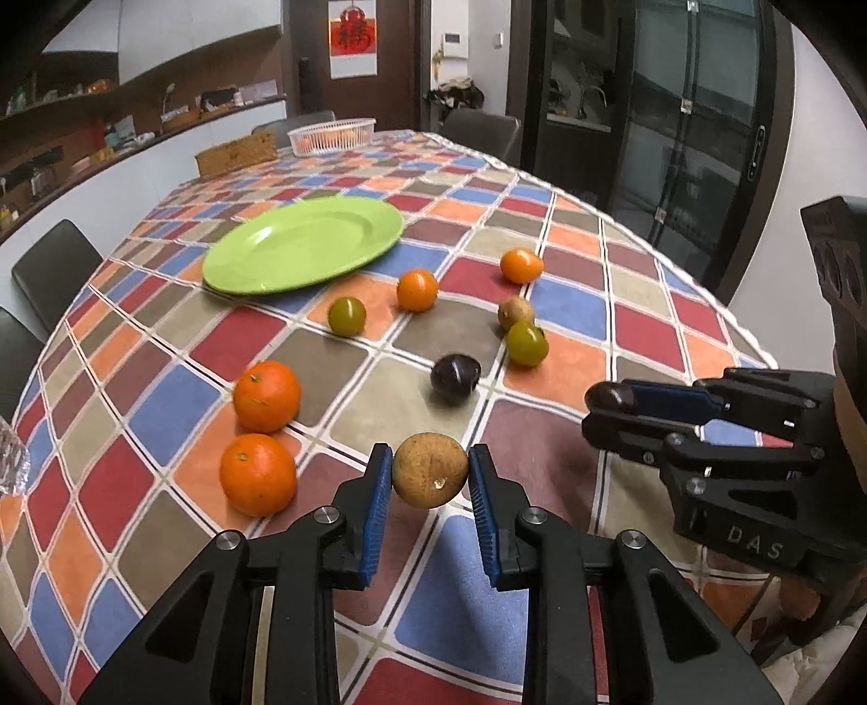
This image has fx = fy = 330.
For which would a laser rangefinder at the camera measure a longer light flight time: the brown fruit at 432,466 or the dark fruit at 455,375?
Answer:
The dark fruit.
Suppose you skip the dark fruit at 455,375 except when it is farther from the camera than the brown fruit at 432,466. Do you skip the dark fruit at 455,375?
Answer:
No.
